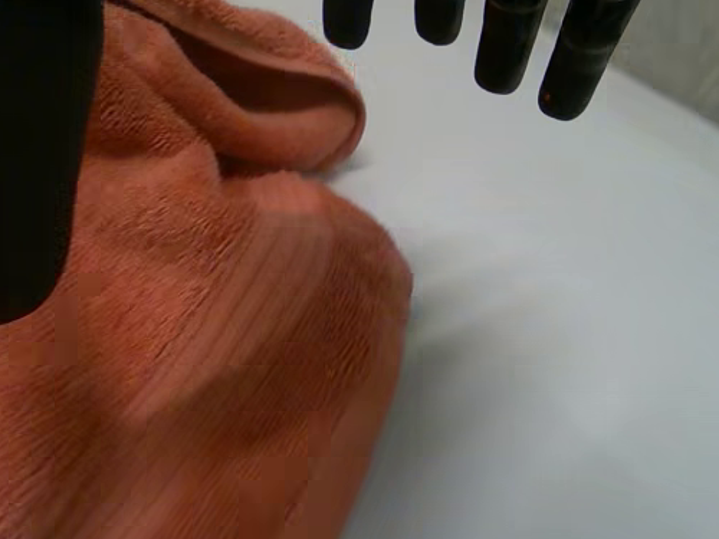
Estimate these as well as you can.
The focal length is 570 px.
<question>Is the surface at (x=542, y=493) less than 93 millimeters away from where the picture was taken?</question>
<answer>no</answer>
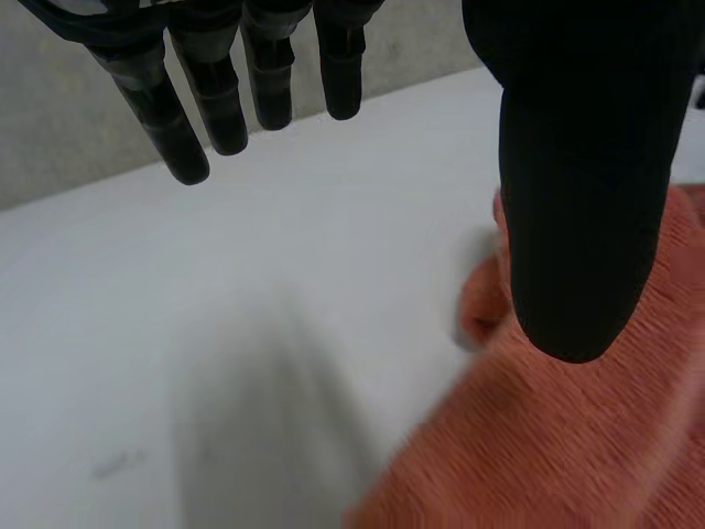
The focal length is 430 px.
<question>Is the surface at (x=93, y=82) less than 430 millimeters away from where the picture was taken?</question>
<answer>no</answer>
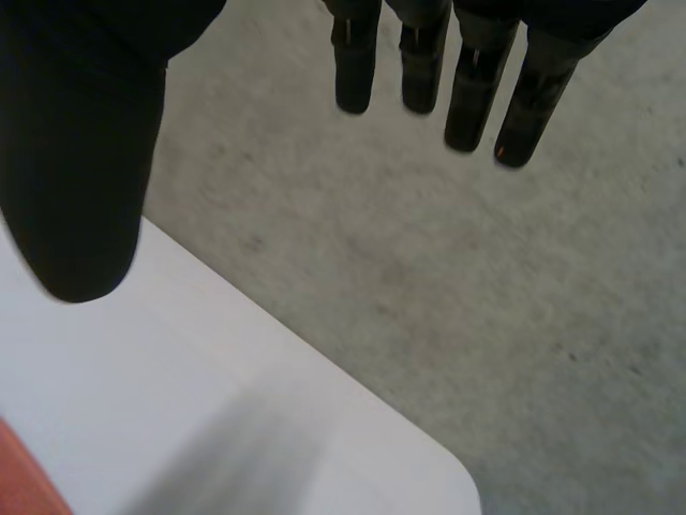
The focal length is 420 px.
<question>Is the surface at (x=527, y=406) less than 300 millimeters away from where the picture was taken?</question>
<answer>no</answer>
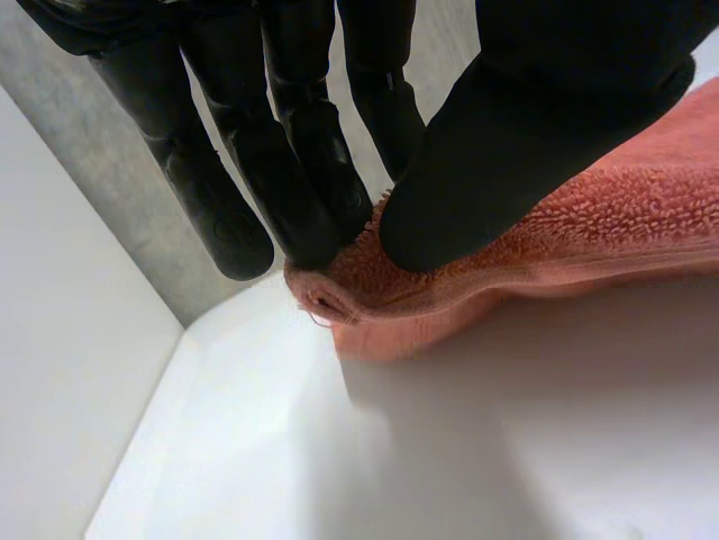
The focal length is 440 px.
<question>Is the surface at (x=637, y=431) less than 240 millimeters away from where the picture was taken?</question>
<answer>yes</answer>
